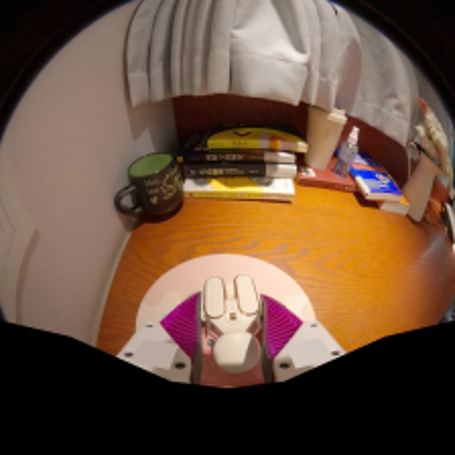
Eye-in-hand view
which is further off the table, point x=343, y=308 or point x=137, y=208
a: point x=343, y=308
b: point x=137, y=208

b

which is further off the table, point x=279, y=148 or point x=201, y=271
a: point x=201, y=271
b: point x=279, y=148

b

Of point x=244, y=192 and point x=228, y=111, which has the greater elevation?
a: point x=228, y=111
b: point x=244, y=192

a

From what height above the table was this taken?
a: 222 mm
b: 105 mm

a

